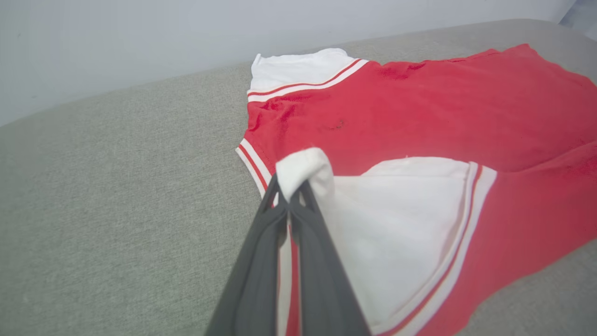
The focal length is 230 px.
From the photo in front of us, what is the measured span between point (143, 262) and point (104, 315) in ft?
0.12

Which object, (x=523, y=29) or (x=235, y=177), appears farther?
(x=523, y=29)

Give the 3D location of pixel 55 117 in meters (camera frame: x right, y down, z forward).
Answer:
(-0.320, -0.056, 0.280)

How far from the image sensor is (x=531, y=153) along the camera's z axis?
214 millimetres

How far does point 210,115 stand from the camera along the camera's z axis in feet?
0.84

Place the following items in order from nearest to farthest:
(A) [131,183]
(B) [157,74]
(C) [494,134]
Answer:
(A) [131,183], (C) [494,134], (B) [157,74]

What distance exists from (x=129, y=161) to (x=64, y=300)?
12.1 cm

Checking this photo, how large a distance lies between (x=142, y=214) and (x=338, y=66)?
270 mm

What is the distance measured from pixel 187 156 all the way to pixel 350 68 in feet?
0.72

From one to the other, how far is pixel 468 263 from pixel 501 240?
1.40 inches

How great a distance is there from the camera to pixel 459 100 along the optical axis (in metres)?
0.26

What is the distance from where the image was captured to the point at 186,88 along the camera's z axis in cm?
30.1

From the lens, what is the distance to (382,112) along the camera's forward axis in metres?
0.25

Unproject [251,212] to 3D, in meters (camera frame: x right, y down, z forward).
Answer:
(-0.038, 0.042, 0.182)

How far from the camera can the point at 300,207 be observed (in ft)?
0.26

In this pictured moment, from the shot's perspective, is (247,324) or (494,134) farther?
(494,134)

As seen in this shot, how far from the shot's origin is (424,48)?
13.52 inches

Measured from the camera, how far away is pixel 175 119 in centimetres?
25.7

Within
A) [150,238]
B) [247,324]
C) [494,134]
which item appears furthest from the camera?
[494,134]

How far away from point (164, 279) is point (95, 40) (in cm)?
47.1

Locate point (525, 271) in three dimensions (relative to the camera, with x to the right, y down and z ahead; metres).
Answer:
(0.167, 0.082, 0.158)

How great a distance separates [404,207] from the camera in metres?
0.18

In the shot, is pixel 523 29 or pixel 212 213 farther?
pixel 523 29
